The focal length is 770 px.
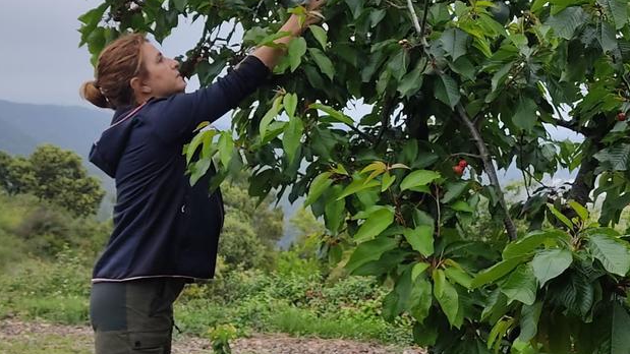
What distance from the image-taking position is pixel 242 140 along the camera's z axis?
188 cm

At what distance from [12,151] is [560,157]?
556 inches

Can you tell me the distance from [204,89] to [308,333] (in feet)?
19.7

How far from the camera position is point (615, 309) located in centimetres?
111

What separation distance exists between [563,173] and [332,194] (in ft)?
4.20

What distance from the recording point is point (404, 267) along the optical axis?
61.8 inches

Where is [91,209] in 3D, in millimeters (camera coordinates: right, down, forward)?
(-3974, 570, 14005)

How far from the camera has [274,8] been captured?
221 centimetres

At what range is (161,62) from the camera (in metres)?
2.42

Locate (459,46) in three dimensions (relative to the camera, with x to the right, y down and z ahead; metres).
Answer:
(0.33, -0.30, 1.75)

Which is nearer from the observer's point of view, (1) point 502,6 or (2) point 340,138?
(2) point 340,138

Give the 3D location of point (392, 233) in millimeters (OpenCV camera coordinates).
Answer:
(161, 117, 1590)

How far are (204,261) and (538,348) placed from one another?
128 cm

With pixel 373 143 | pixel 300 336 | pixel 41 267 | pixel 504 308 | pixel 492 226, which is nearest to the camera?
pixel 504 308

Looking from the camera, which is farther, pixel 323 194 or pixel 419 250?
pixel 323 194

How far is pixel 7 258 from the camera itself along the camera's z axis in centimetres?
1133

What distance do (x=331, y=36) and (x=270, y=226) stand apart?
10559 mm

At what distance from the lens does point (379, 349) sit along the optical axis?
7.30 meters

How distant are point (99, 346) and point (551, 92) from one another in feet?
4.80

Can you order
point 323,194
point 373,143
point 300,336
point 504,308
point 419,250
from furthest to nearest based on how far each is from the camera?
point 300,336 → point 373,143 → point 323,194 → point 419,250 → point 504,308

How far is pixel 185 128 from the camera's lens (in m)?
2.16

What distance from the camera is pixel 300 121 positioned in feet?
5.26
